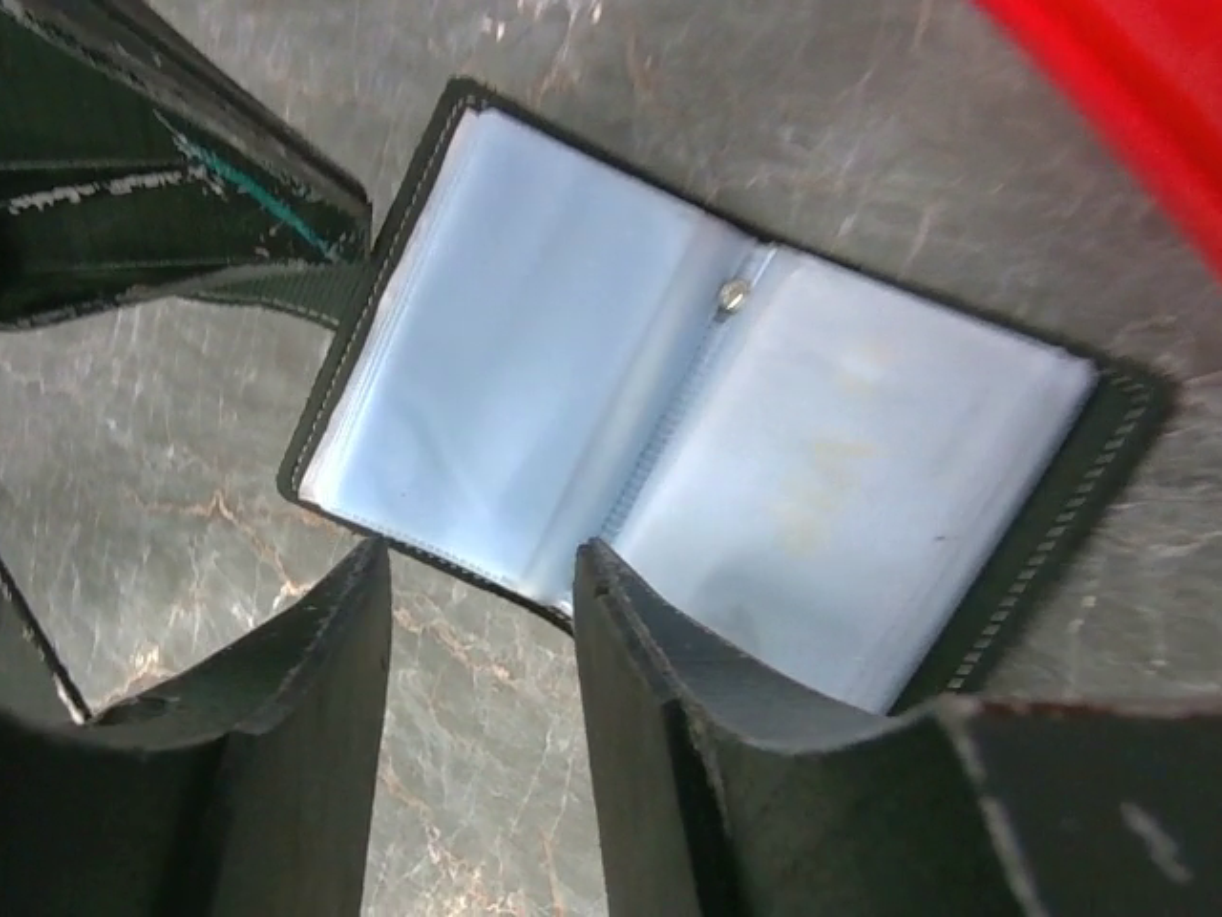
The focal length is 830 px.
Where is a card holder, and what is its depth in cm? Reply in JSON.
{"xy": [610, 367], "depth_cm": 18.2}
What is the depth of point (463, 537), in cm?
19.2
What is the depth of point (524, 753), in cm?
20.9
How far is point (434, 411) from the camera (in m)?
0.186
